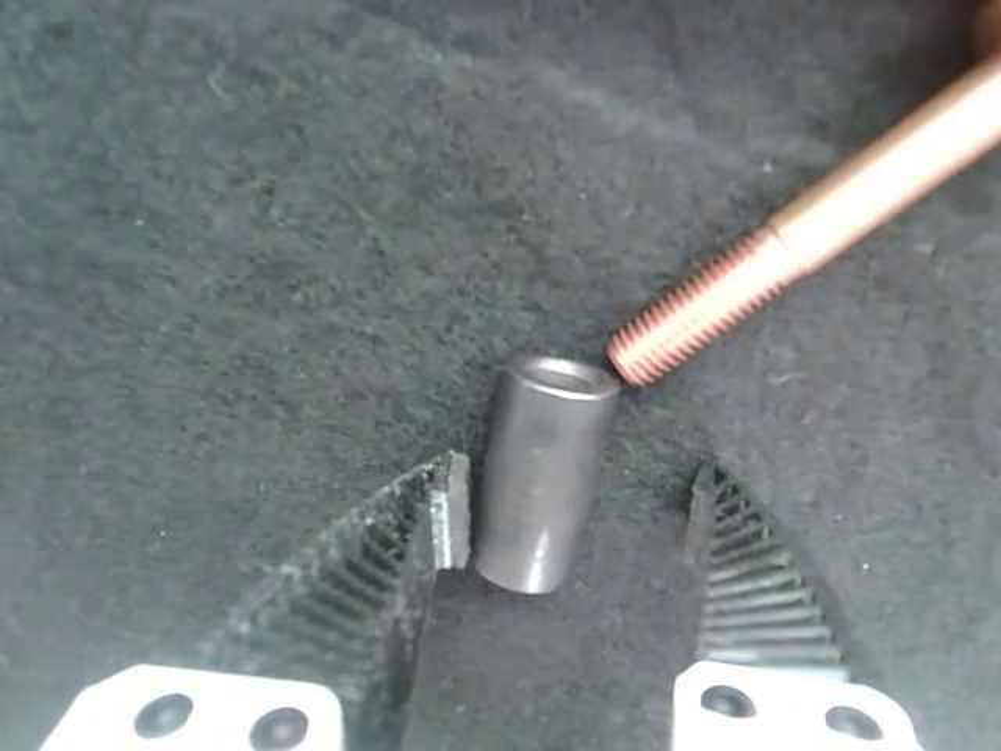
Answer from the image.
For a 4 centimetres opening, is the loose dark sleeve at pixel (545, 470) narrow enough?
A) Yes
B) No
A

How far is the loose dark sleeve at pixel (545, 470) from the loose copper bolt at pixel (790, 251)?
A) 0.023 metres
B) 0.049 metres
B

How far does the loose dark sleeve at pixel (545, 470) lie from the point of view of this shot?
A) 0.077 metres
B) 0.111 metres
B

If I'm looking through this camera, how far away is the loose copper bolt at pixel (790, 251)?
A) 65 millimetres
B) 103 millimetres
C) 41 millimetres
B

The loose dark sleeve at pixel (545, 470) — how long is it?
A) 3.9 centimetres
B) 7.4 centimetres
A

